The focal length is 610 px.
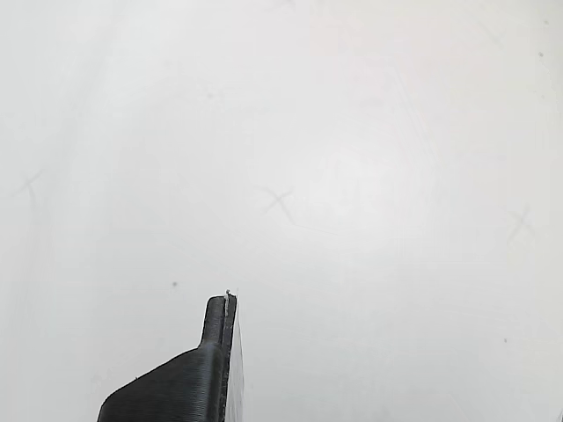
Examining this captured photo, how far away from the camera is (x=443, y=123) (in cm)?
32.4

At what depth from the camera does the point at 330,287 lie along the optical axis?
0.28m

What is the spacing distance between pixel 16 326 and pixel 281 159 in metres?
0.16

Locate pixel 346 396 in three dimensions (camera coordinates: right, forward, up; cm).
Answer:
(2.2, 26.0, -8.2)

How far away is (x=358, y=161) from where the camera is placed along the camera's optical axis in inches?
12.09

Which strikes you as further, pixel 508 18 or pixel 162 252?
pixel 508 18

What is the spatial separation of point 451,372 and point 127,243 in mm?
164

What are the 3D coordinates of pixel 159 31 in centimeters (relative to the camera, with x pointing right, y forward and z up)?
(-7.9, 32.6, 10.5)

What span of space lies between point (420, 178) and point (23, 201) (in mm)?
204

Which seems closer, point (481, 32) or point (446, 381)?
point (446, 381)

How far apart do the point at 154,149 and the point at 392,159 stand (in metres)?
0.12

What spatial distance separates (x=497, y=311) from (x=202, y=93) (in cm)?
18.9

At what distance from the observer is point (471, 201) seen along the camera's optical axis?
30.7 cm

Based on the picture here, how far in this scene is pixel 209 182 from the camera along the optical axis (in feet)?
0.96

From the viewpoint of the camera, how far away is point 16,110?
29.5 cm

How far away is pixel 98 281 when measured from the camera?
0.27m

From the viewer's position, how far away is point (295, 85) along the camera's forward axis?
321 millimetres

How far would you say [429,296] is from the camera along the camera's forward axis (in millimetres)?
283

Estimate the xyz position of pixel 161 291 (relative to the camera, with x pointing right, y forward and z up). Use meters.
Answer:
(-0.062, 0.268, -0.035)

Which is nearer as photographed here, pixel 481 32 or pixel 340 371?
pixel 340 371

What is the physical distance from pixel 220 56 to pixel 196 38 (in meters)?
0.02
